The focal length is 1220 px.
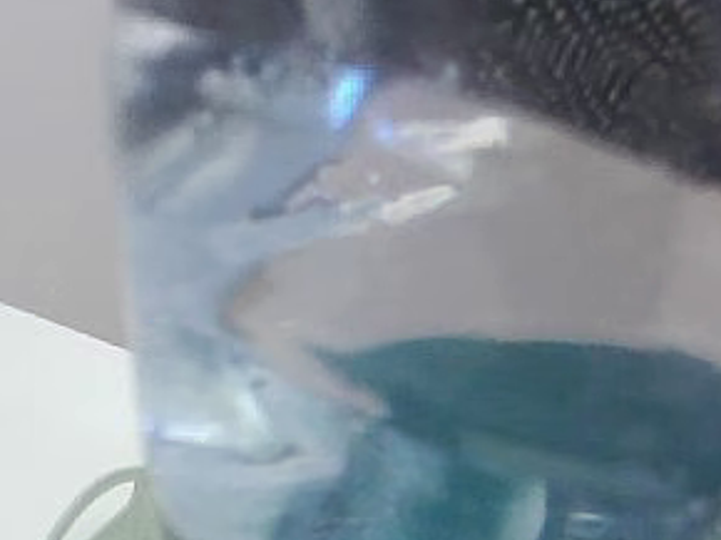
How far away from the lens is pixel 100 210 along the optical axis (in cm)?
156.3

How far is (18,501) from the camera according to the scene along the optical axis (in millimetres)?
717

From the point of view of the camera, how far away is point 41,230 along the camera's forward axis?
147.4 cm

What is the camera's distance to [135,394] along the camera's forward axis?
2.825ft
